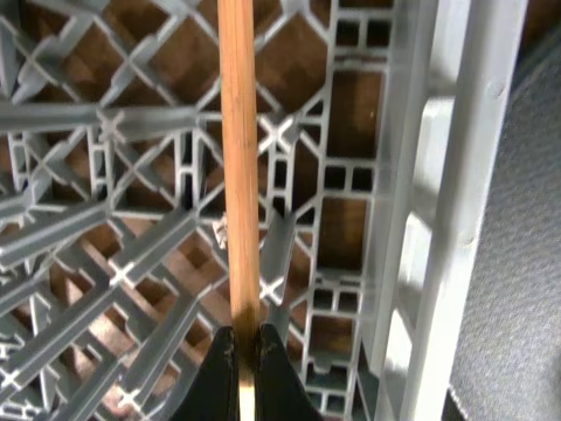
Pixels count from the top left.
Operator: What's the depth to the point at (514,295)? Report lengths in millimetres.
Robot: I'd say 215 mm.
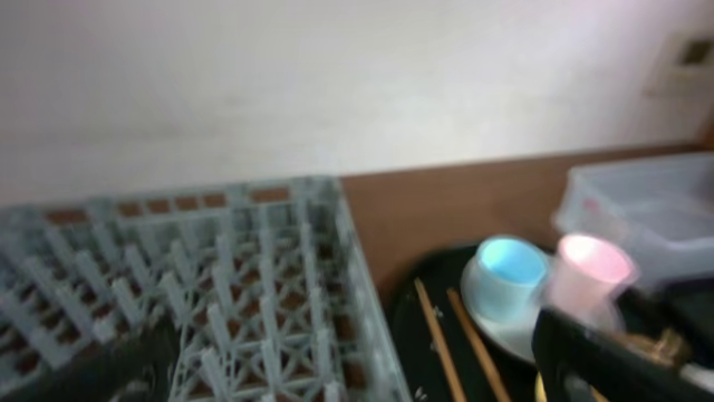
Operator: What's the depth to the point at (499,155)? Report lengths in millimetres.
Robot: I'd say 817 mm.
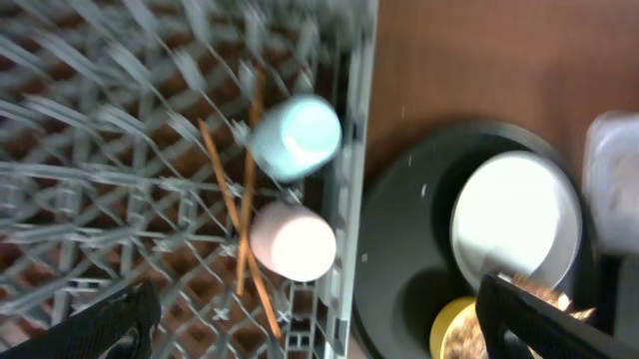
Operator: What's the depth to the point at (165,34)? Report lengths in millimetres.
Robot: I'd say 349 mm.
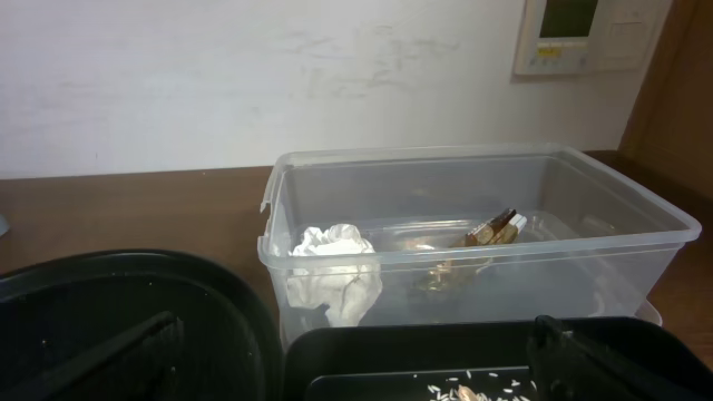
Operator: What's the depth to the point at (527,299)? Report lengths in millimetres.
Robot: I'd say 274 mm.
